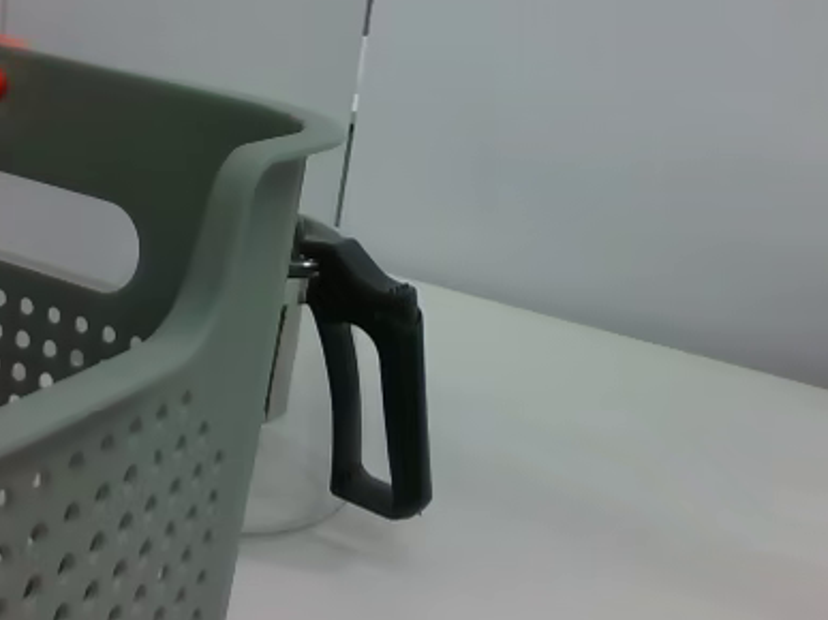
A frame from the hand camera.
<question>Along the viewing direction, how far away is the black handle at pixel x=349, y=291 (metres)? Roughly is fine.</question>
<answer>0.49 m</answer>
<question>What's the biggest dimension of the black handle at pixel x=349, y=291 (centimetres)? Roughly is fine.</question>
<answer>11 cm</answer>
